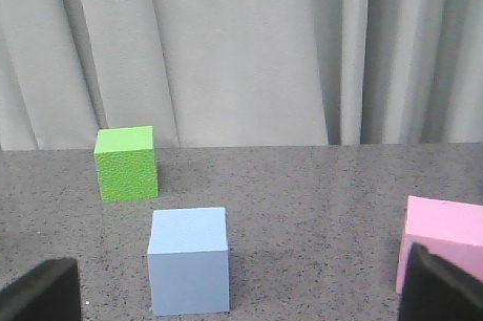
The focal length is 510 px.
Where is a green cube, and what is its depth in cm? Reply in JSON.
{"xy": [124, 150], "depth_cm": 53.4}
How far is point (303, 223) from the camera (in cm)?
51.4
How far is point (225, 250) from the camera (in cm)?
37.9
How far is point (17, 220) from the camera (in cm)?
53.3
